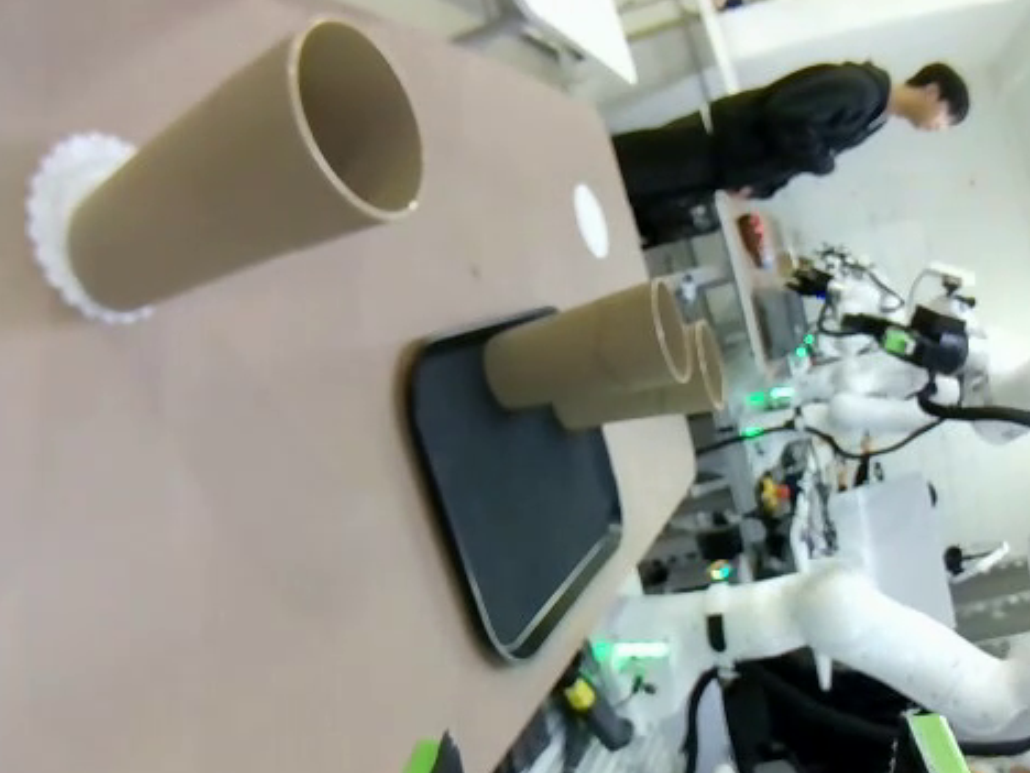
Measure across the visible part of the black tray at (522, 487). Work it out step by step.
Actual span ≈ 25.9 cm
Edge pixels: (471, 331), (565, 614)
Span in pixels = √((565 - 471)² + (614 - 331)²) = 298 px
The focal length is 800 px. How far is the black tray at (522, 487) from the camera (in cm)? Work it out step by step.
Distance from the camera = focal length × actual span / span in pixels = 800 × 25.9 / 298 = 69.5 cm
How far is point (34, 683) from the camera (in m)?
0.250
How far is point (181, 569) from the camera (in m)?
0.340
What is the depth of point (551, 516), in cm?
73.1
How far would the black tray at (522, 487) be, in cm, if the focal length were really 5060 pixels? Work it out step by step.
Distance from the camera = focal length × actual span / span in pixels = 5060 × 25.9 / 298 = 439.8 cm
